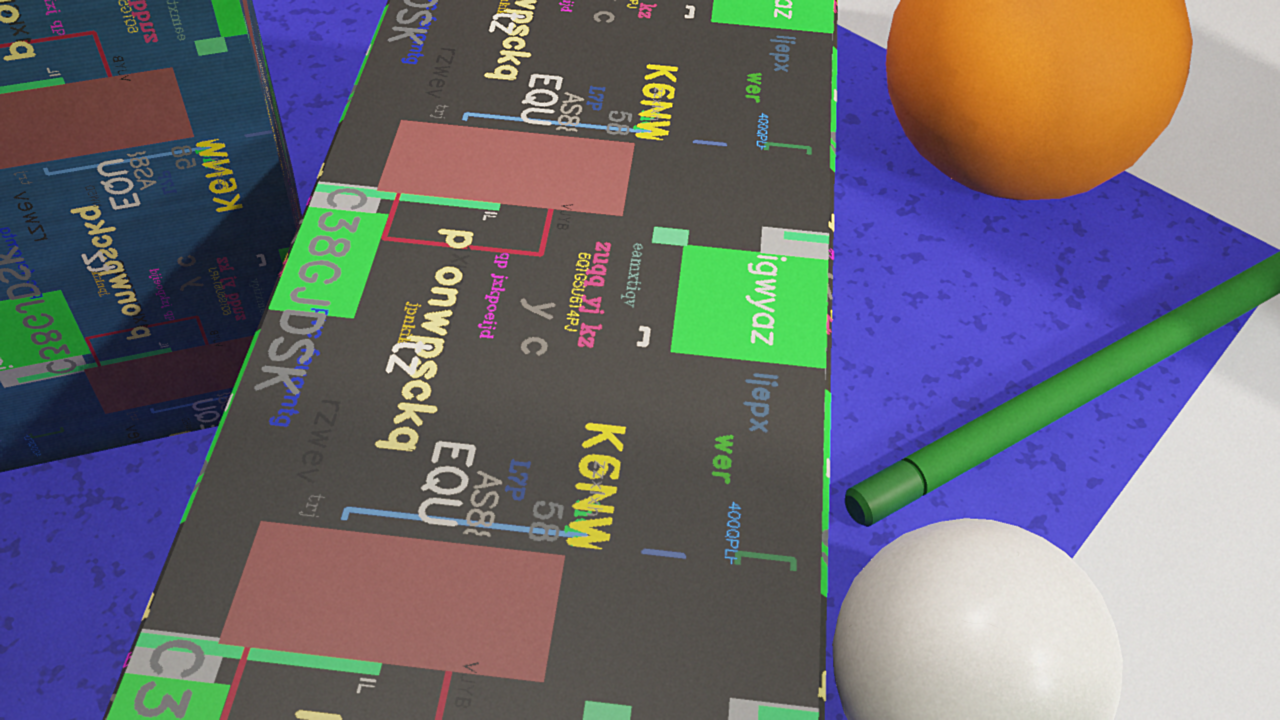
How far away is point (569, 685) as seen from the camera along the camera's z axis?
0.430 feet

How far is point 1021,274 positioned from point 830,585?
9.1 centimetres

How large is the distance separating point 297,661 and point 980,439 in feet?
0.481

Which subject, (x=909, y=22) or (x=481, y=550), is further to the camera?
(x=909, y=22)

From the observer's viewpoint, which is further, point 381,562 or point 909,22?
point 909,22

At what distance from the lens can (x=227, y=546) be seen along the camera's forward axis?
0.140 metres

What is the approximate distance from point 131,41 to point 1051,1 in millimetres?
169

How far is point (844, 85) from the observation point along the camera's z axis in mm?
315

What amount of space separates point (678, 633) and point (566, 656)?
0.012m

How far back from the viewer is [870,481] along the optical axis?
23.2 cm

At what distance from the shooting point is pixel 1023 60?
249 mm

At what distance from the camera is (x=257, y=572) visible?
0.138 meters

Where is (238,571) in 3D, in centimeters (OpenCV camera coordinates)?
(-4.4, 2.3, 13.8)

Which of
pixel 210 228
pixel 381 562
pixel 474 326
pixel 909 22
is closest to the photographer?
pixel 381 562

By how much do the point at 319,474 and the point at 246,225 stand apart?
7.5 cm

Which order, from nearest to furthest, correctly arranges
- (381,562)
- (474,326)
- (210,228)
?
(381,562) < (474,326) < (210,228)

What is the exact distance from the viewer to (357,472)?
147 millimetres

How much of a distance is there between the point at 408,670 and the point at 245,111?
0.098m

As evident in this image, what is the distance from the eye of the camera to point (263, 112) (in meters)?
0.191

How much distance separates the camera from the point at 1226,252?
282 mm

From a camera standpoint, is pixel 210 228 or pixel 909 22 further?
pixel 909 22

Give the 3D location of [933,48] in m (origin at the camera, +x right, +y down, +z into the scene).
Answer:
(0.060, -0.064, 0.259)

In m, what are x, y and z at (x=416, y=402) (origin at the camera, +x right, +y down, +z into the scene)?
(-0.027, 0.005, 0.153)
